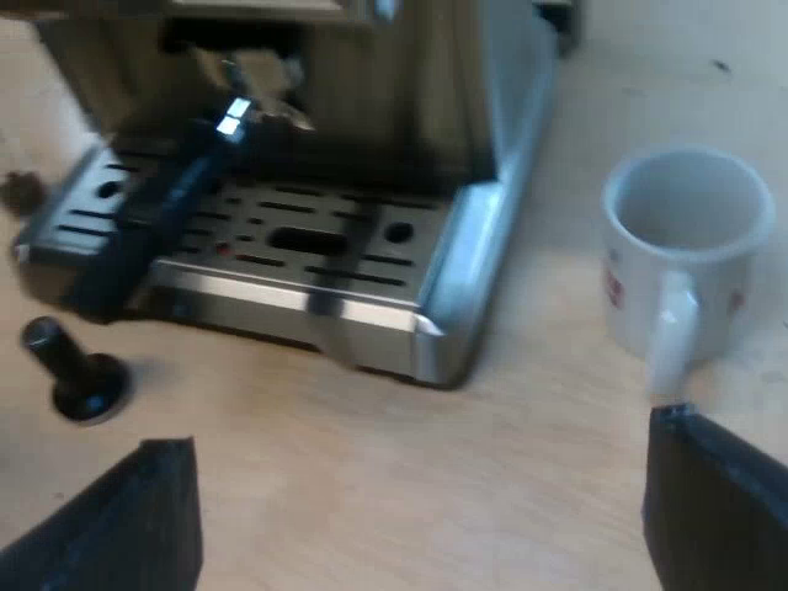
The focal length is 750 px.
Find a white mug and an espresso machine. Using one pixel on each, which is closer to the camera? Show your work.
White mug: at (687, 209), depth: about 43.8 cm
Espresso machine: at (304, 175), depth: about 51.7 cm
Comparison: 43.8 < 51.7
Closer: white mug
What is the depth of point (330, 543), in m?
0.41
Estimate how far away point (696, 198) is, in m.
0.43
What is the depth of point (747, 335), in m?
0.45
